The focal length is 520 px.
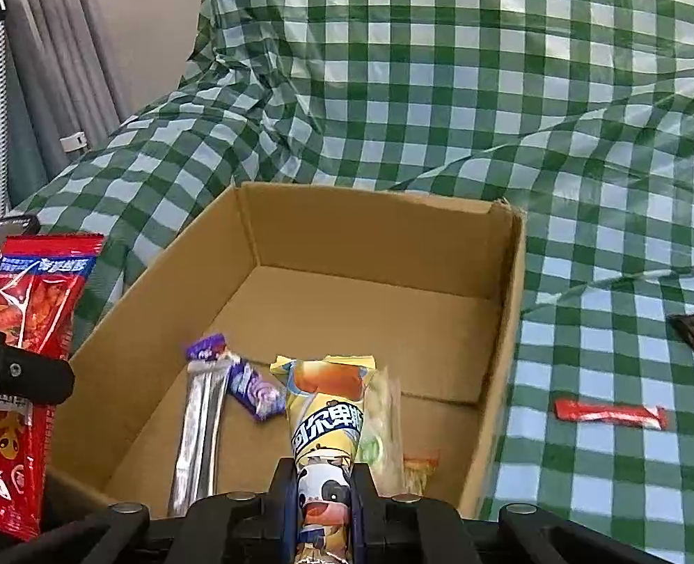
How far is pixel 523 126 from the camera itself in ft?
2.076

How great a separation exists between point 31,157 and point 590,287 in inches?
36.31

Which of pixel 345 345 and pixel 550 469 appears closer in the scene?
pixel 550 469

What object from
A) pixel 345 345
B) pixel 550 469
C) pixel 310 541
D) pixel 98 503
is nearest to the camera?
pixel 310 541

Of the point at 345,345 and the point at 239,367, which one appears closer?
the point at 239,367

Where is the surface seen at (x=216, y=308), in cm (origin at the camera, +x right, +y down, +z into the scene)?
(-12.6, 2.5, 49.6)

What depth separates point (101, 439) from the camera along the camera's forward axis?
0.352 meters

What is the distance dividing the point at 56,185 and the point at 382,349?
38.5 centimetres

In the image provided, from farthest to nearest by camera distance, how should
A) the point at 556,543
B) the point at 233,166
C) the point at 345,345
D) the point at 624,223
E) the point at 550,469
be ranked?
the point at 233,166, the point at 624,223, the point at 345,345, the point at 550,469, the point at 556,543

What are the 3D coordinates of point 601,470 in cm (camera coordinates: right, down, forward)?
(19.8, 13.8, 34.9)

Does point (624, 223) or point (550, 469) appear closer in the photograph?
point (550, 469)

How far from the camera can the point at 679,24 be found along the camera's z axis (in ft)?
1.713

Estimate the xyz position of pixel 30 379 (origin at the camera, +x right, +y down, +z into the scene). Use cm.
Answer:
(-12.2, 3.4, 17.2)

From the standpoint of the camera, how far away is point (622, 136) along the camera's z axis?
0.543 meters

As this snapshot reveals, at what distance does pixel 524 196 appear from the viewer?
58.4 centimetres

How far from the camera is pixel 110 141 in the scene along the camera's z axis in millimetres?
585

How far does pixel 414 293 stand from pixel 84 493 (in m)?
0.347

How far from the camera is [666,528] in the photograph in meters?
0.295

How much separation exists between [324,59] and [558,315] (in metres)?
0.470

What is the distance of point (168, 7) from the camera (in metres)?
0.910

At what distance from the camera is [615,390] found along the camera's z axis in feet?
1.343

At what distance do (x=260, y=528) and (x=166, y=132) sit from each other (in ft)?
1.874

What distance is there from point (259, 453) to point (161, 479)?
80 mm
